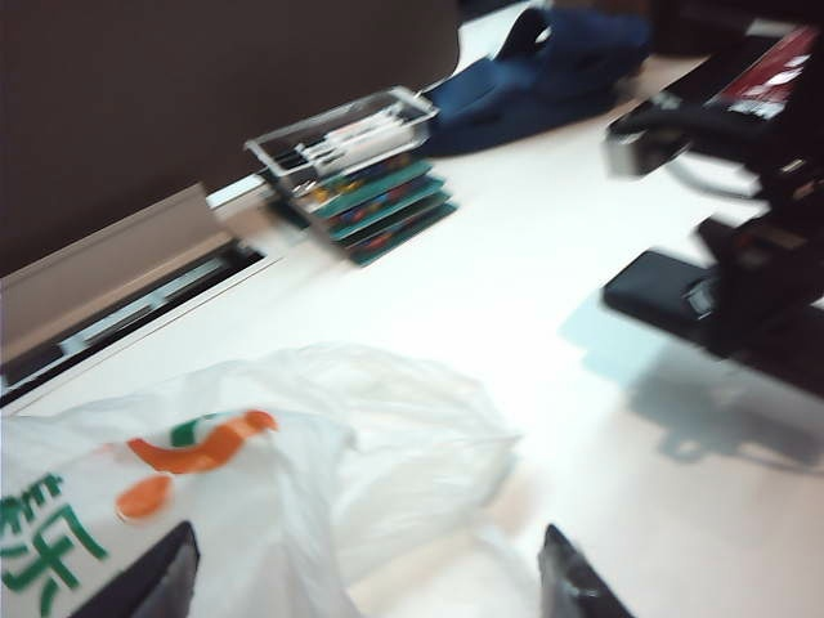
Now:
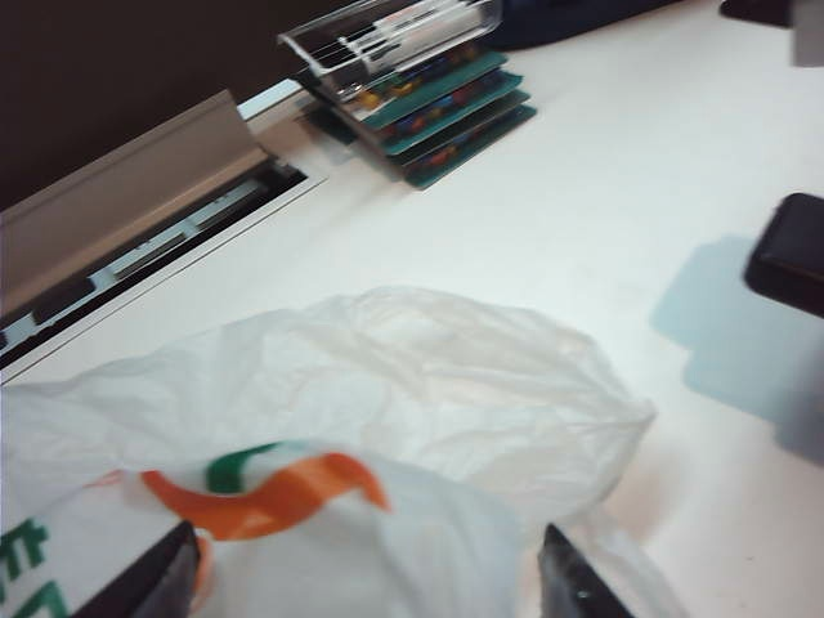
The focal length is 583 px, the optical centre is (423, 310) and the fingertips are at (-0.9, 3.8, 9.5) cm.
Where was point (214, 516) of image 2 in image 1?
[176, 462]
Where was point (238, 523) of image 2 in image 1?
[192, 464]
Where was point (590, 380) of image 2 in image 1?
[476, 411]
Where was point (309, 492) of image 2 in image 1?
[236, 436]
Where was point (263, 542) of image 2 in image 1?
[207, 473]
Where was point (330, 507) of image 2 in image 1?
[248, 443]
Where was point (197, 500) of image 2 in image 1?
[165, 453]
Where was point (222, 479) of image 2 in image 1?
[181, 436]
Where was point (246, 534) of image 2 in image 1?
[196, 470]
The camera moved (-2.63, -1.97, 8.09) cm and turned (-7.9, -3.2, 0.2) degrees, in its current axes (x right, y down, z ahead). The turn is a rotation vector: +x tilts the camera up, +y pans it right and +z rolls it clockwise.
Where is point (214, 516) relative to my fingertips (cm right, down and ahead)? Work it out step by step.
Match in image 1: (176, 462)
Lens distortion: small
With the camera's turn undone = (176, 462) rotated by (7.9, 3.2, -0.2) degrees = (220, 377)
Disparity in y = 377 - 516 = -139 px
Pixels from centre = 377 - 310 = 67 px
Depth = (focal length · move down - pixels from centre · move ahead) / disparity = (583 · (-1.97) - 67 · 8.09) / (-139) = (-1148.51 - 542.03) / (-139) = -1690.54 / (-139) = 12.2 cm
Right of the camera = (x - centre x) · depth / focal length = (214 - 423) · 12.2 / 583 = -4.4 cm
Down from the camera = (y - centre y) · depth / focal length = (516 - 310) · 12.2 / 583 = 4.3 cm
Offset = (right, down, depth) - fingertips = (-4.4, 4.3, 12.2) - (-0.9, 3.8, 9.5) = (-3.5, 0.5, 2.7) cm
Between the fingers? no
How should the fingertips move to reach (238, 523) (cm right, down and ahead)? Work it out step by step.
Match in image 1: (192, 464)
Lens distortion: small
With the camera's turn undone = (192, 464) rotated by (7.9, 3.2, -0.2) degrees = (235, 379)
Disparity in y = 379 - 523 = -144 px
Pixels from centre = 379 - 310 = 69 px
Depth = (focal length · move down - pixels from centre · move ahead) / disparity = (583 · (-1.97) - 69 · 8.09) / (-144) = (-1148.51 - 558.21) / (-144) = -1706.72 / (-144) = 11.9 cm
Right of the camera = (x - centre x) · depth / focal length = (238 - 423) · 11.9 / 583 = -3.8 cm
Down from the camera = (y - centre y) · depth / focal length = (523 - 310) · 11.9 / 583 = 4.3 cm
Offset = (right, down, depth) - fingertips = (-3.8, 4.3, 11.9) - (-0.9, 3.8, 9.5) = (-2.9, 0.5, 2.4) cm
Between the fingers? no
